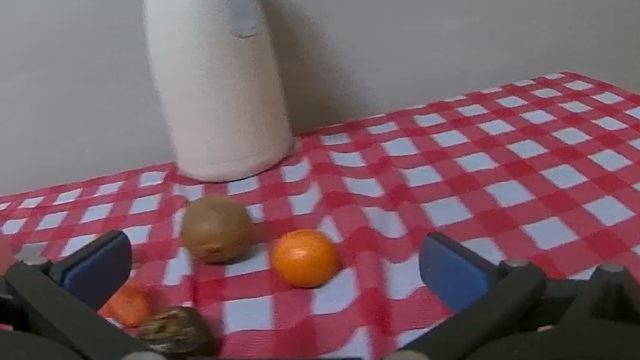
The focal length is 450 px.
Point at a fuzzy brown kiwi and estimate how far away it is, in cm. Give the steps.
Pixel: (216, 228)
Endpoints: (179, 235), (256, 223)
Apparent size = √((256 − 179)² + (235 − 223)²) = 78 px
Real size ≈ 5.5 cm
Depth = focal length × real size / apparent size = 450 × 5.5 / 78 = 31.7 cm
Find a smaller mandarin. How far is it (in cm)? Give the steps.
Pixel: (305, 258)
Endpoints: (282, 236), (328, 281)
Apparent size = √((328 − 282)² + (281 − 236)²) = 64 px
Real size ≈ 3.9 cm
Depth = focal length × real size / apparent size = 450 × 3.9 / 64 = 27.4 cm
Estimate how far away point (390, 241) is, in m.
0.283
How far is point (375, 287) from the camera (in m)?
0.231
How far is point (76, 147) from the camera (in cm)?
54.8
